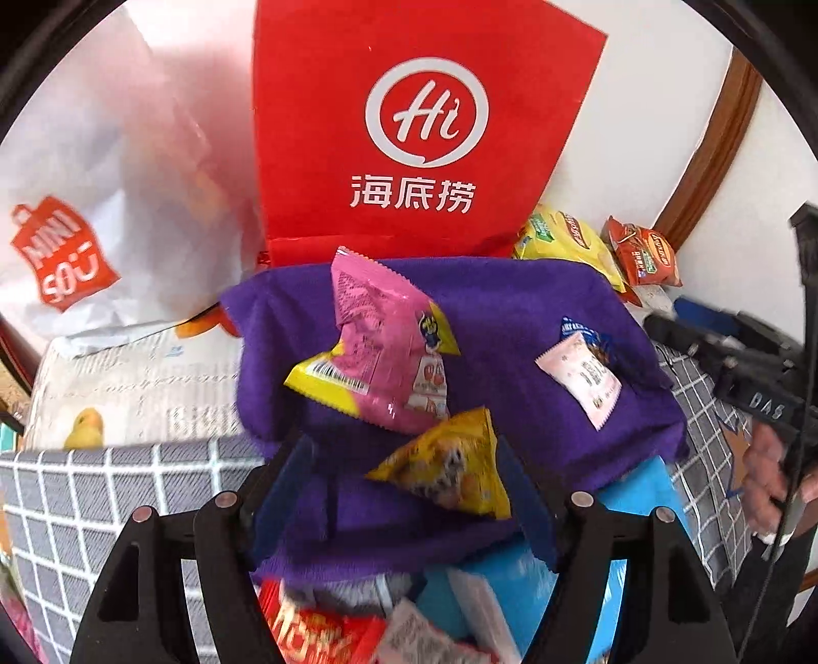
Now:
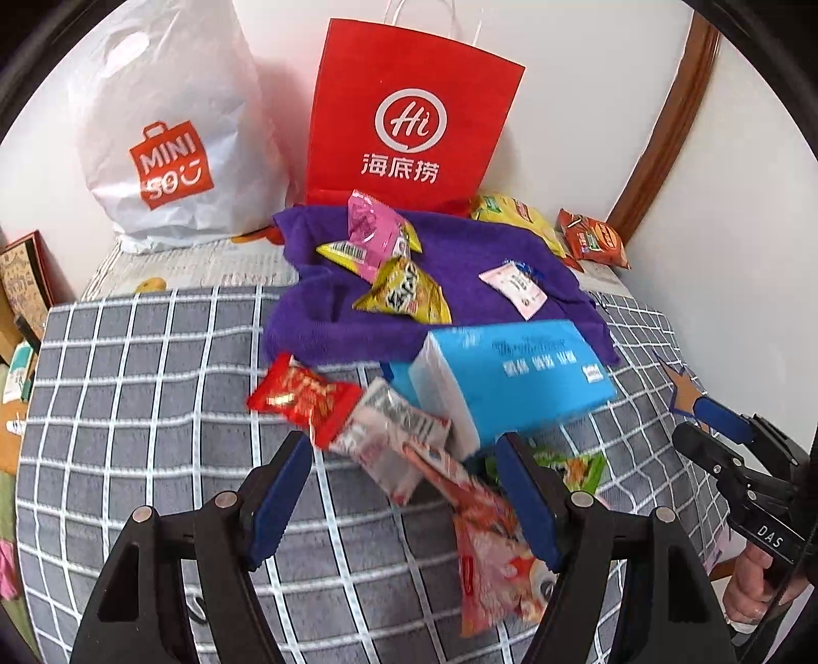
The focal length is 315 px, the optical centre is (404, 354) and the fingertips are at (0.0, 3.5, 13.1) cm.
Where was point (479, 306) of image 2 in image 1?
[541, 420]
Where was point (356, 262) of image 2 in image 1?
[353, 393]
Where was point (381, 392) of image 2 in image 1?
[412, 630]
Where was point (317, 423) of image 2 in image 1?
out of view
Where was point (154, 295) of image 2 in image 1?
[87, 461]
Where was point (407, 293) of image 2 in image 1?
[447, 490]
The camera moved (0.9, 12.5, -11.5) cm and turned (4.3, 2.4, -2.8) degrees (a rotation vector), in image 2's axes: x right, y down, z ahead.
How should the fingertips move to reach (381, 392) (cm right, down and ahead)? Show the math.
Same point in image 1: (412, 630)
Lens distortion: too large to triangulate
Depth ≈ 22.1 cm
Right of the camera = (x - centre x) · depth / focal length = (381 - 404) · 22.1 / 315 = -1.6 cm
Down from the camera = (y - centre y) · depth / focal length = (392 - 354) · 22.1 / 315 = 2.7 cm
Offset = (right, down, depth) - fingertips = (-1.6, 2.7, 22.1) - (0.0, 3.5, 13.1) = (-1.6, -0.8, 9.0) cm
Would the fingertips close on that exact spot? no
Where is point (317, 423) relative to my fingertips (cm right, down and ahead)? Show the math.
Same point in image 1: out of view, so can't triangulate
Depth ≈ 19.3 cm
Right of the camera ≈ -5.6 cm
Down from the camera ≈ 4.4 cm
Offset = (right, down, depth) - fingertips = (-5.6, 4.4, 19.3) - (0.0, 3.5, 13.1) = (-5.6, 0.9, 6.2) cm
Would the fingertips close on that exact spot? no
